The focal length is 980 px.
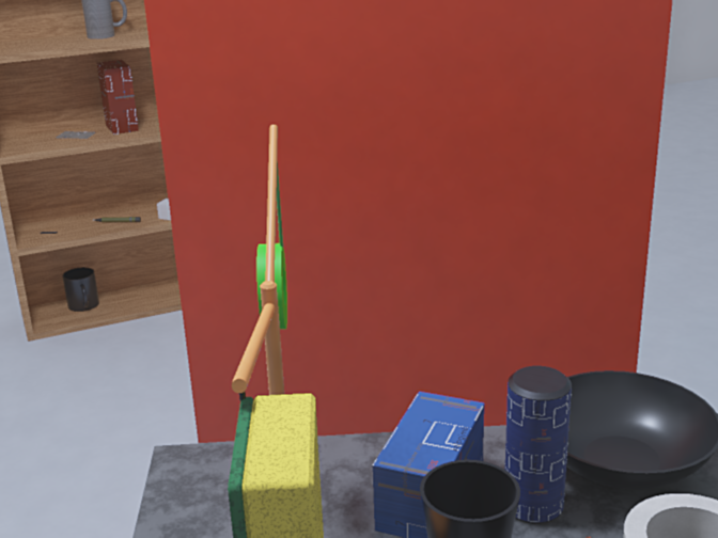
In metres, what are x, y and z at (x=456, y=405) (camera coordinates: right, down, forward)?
(0.091, 0.127, 0.909)

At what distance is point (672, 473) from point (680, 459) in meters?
0.084

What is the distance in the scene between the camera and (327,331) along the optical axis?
4.335ft

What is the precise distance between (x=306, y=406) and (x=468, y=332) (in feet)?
2.907

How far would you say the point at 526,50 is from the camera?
117.8 cm

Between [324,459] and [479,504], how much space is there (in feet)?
0.671

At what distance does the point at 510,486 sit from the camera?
774 millimetres

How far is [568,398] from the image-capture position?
81.7cm

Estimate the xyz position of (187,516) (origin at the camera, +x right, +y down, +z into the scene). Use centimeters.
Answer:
(-15.5, 22.4, 88.6)

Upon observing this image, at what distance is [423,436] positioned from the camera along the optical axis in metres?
0.865

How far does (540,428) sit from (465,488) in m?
0.080

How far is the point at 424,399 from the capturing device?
0.919m

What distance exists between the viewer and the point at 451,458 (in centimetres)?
83.3

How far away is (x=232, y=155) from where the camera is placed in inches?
47.73

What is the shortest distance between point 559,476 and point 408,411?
148mm

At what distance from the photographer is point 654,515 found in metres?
0.793

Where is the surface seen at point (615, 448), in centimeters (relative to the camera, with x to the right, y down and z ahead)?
(25.0, 17.5, 95.1)
